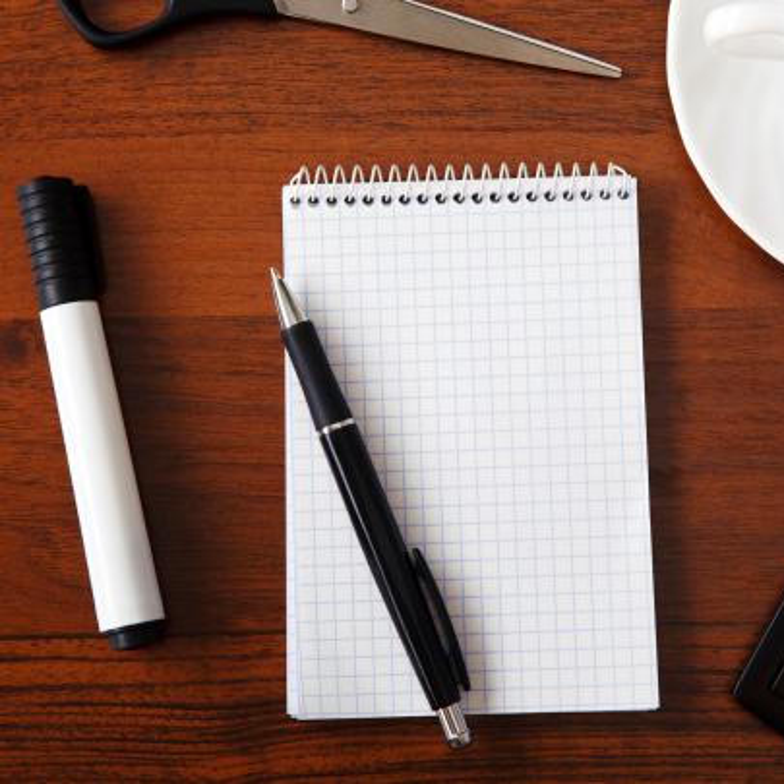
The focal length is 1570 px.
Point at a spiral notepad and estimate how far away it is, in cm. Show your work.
Position in the image: (477, 434)
Edge pixels: (461, 171), (492, 709)
Size in the image = √((492 − 461)² + (709 − 171)²) = 539 px
Actual size ≈ 15.1 cm
Distance from the camera = focal length × actual size ÷ size in the image = 1570 × 15.1 ÷ 539 = 44.0 cm
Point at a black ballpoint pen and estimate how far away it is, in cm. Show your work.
Position in the image: (378, 525)
Edge pixels: (273, 270), (467, 742)
Size in the image = √((467 − 273)² + (742 − 270)²) = 510 px
Actual size ≈ 13.9 cm
Distance from the camera = focal length × actual size ÷ size in the image = 1570 × 13.9 ÷ 510 = 42.8 cm
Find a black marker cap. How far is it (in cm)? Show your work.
Position in the image: (60, 241)
Edge pixels: (49, 177), (72, 301)
Size in the image = √((72 − 49)² + (301 − 177)²) = 126 px
Actual size ≈ 3.5 cm
Distance from the camera = focal length × actual size ÷ size in the image = 1570 × 3.5 ÷ 126 = 43.6 cm
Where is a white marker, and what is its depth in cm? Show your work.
Position in the image: (91, 411)
Edge pixels: (45, 179), (134, 647)
Size in the image = √((134 − 45)² + (647 − 179)²) = 476 px
Actual size ≈ 13.1 cm
Distance from the camera = focal length × actual size ÷ size in the image = 1570 × 13.1 ÷ 476 = 43.2 cm
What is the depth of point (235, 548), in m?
0.437
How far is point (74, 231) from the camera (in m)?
0.433
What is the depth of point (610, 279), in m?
0.441
